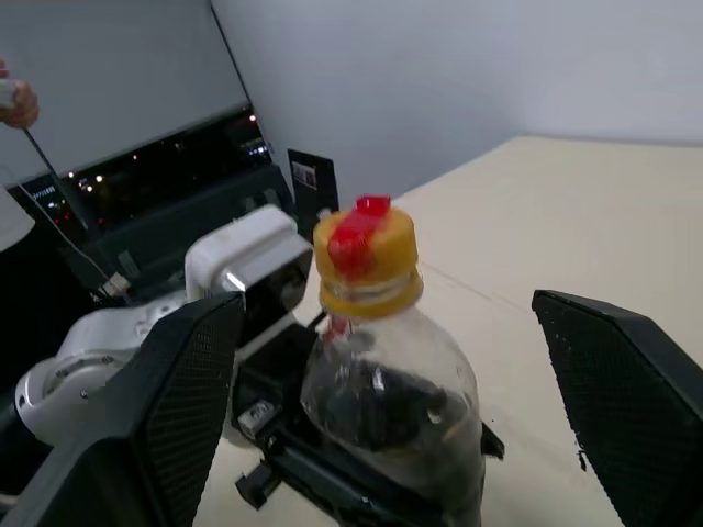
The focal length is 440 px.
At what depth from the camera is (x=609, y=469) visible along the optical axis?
0.247 feet

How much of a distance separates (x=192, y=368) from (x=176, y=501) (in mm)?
20

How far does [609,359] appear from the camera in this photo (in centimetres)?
7.3

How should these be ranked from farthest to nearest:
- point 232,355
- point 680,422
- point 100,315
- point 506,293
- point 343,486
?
point 506,293 → point 100,315 → point 343,486 → point 232,355 → point 680,422

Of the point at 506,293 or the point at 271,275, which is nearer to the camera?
the point at 271,275

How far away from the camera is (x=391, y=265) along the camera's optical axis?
103 mm

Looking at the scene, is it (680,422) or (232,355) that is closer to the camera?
(680,422)

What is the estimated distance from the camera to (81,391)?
0.235 meters

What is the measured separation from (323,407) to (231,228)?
0.231 feet

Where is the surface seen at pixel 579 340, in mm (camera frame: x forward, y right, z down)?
(83, 45, 15)

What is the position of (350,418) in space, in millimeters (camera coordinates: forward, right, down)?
(122, 1, 44)

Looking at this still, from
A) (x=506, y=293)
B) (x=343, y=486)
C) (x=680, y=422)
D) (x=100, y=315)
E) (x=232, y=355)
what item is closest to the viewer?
(x=680, y=422)

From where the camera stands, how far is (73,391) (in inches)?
9.23

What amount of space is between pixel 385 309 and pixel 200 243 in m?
0.074

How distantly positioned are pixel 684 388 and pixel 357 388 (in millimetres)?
79

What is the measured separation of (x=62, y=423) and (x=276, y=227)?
0.183 metres

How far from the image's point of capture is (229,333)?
9.0cm

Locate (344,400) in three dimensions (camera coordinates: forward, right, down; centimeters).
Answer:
(12.5, -0.1, 3.9)

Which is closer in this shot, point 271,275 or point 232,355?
point 232,355

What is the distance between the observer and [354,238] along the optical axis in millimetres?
102

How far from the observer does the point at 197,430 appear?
0.235 ft

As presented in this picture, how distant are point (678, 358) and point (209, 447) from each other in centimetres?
7.8

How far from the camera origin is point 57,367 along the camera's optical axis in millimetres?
235
